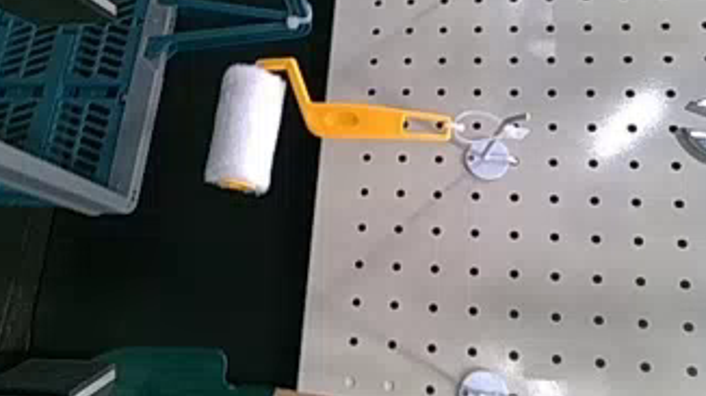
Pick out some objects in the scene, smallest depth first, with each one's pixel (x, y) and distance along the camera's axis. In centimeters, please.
1. yellow handled tool: [338, 120], 30.2 cm
2. white paint roller: [250, 111], 30.6 cm
3. white pegboard hook: [490, 159], 36.2 cm

